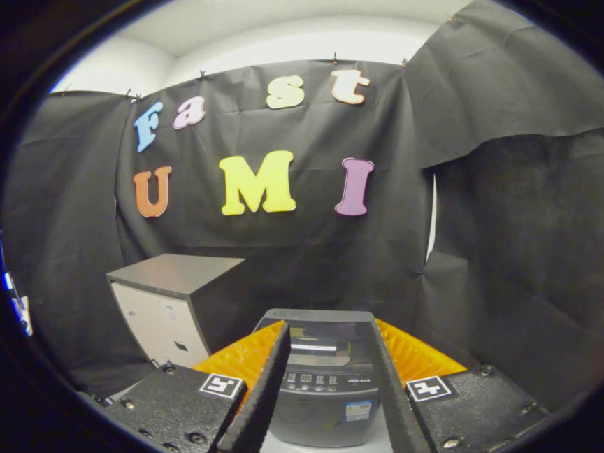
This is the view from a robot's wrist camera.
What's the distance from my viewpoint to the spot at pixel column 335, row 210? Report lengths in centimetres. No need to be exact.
100 centimetres
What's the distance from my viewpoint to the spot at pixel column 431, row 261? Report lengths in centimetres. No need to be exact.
83 centimetres
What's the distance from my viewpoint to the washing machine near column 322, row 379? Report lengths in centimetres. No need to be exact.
40 centimetres
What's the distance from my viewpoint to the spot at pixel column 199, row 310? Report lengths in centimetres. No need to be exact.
45 centimetres
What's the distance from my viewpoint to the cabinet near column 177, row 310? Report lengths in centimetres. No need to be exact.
44 centimetres
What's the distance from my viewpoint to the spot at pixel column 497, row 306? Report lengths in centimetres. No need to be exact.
43 centimetres
